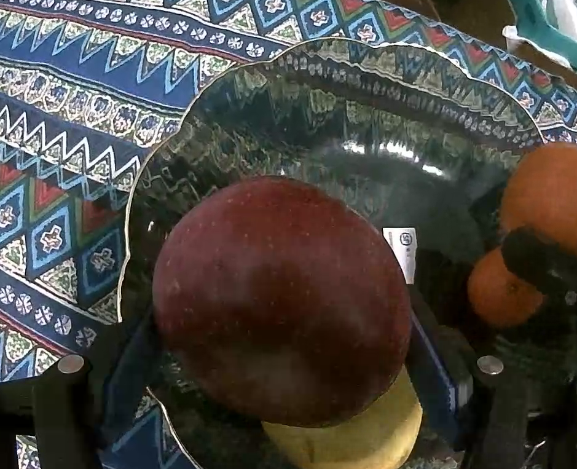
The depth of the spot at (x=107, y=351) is 7.9 cm.
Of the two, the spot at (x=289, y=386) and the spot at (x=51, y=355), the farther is the spot at (x=51, y=355).
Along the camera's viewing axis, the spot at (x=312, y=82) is 20.0 cm out.
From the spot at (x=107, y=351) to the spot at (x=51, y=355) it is 11.7 cm.
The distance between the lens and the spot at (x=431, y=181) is 22.0 cm.
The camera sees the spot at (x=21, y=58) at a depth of 20.1 cm.
